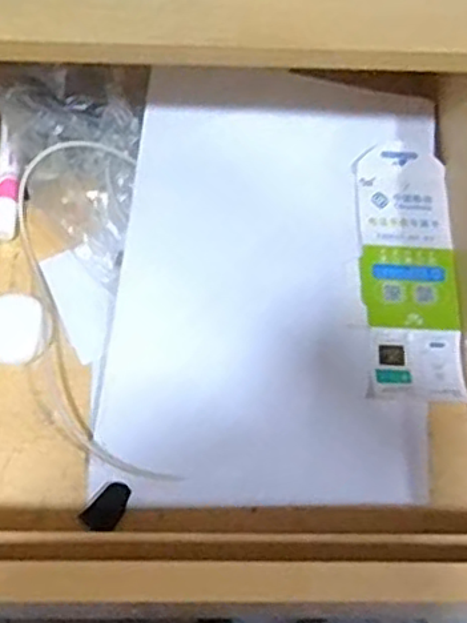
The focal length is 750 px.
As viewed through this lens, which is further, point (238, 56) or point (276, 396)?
point (276, 396)

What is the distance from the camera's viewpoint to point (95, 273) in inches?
20.02

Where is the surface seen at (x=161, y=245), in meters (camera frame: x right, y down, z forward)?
(-0.049, -0.045, 0.513)

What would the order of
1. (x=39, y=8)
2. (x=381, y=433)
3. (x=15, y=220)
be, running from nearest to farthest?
(x=39, y=8)
(x=381, y=433)
(x=15, y=220)

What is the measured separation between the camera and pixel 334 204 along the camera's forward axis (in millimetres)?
526

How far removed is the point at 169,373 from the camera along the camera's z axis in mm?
485

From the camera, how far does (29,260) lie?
1.697 ft

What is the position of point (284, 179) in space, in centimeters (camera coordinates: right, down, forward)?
(3.6, -9.3, 53.1)

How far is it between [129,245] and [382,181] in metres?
0.185

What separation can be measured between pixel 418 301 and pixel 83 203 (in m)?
0.241

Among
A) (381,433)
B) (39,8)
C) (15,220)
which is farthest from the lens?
(15,220)

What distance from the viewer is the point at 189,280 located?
0.508 meters

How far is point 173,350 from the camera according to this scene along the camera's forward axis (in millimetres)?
491

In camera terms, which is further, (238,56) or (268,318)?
(268,318)

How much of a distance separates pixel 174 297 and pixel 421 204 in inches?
7.34

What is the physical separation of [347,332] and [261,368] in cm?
6.2

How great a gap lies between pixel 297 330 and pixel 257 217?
0.086 meters

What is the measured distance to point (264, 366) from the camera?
489mm

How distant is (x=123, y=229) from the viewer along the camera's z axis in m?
0.515

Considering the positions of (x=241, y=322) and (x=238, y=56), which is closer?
(x=238, y=56)

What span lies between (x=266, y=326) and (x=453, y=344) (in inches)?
4.90

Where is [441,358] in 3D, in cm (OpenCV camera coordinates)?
(13.8, 3.1, 49.8)

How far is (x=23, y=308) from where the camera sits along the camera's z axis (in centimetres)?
48.1
